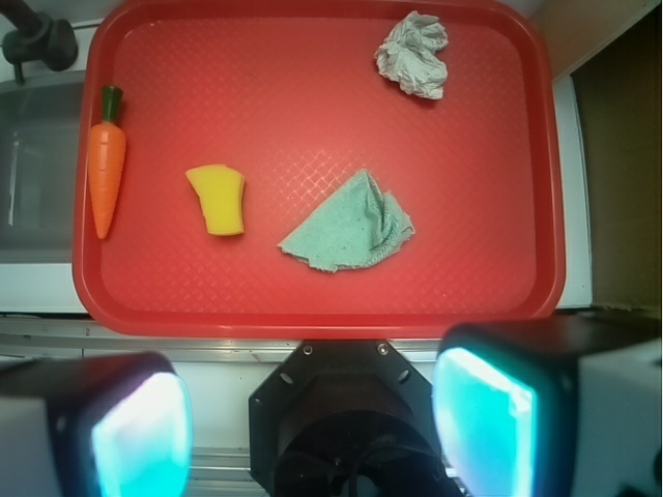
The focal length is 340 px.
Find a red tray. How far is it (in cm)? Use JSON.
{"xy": [322, 322], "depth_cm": 27.7}
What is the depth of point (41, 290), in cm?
28.1
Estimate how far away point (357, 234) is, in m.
0.279
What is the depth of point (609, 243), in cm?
29.5
